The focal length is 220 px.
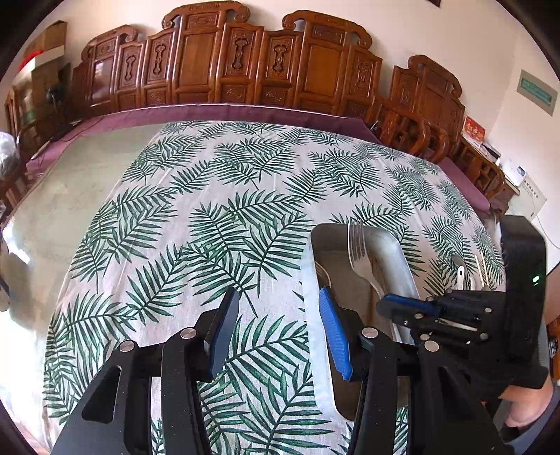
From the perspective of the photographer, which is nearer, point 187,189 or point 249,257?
point 249,257

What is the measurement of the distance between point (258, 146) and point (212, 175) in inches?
5.87

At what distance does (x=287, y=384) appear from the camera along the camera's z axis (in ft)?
0.57

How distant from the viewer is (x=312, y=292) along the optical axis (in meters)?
0.21

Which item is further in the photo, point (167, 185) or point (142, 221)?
point (167, 185)

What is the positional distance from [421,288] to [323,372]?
8.51 inches

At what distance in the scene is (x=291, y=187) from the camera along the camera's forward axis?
367 mm

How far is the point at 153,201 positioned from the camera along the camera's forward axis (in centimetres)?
30.0

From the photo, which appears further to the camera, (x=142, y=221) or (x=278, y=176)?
(x=278, y=176)

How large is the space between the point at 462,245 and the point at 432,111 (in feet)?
4.13

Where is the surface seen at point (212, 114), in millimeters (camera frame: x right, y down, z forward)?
(-307, -566, 839)

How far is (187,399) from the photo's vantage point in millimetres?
46

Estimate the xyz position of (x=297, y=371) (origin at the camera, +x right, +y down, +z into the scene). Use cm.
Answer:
(1.8, 13.3, 18.4)

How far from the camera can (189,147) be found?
41.7cm

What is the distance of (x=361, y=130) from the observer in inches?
38.24

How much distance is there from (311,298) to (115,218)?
0.31 meters

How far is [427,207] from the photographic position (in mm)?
419
